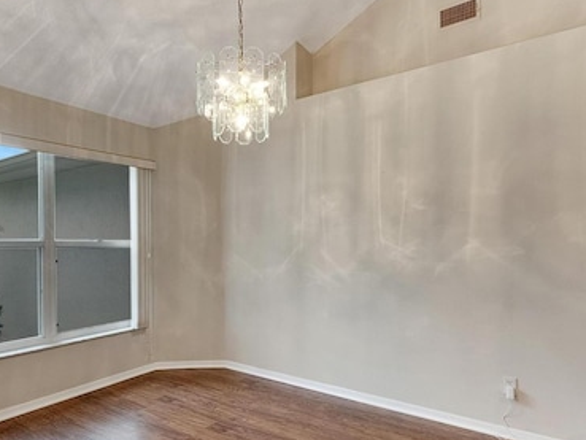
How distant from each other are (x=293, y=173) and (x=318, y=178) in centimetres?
27

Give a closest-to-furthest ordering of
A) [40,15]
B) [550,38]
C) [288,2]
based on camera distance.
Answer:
[40,15] → [550,38] → [288,2]

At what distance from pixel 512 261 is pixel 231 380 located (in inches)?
102

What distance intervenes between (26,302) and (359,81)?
3626 mm

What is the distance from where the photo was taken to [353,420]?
312cm

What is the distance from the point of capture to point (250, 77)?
242cm

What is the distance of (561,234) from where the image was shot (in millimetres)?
2952

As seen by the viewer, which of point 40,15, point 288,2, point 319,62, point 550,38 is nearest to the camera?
point 40,15

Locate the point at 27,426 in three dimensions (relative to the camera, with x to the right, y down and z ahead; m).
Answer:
(-1.97, 1.53, 2.55)

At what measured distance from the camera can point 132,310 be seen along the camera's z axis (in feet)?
12.9

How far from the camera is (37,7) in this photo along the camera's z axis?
251cm

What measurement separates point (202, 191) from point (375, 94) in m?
1.90

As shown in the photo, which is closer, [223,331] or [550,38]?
[550,38]

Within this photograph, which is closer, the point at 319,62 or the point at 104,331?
the point at 104,331

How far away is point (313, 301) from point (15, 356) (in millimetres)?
2584

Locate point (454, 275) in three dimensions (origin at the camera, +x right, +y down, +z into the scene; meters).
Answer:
(1.15, 0.43, 3.22)

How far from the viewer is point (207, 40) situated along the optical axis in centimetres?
349

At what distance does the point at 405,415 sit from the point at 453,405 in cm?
36

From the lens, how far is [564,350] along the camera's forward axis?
9.52ft

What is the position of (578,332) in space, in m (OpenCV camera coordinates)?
(1.76, 0.73, 2.88)

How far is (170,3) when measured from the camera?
10.0ft

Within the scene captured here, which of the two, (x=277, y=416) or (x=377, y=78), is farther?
(x=377, y=78)

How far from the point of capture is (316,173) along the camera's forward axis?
12.4 ft
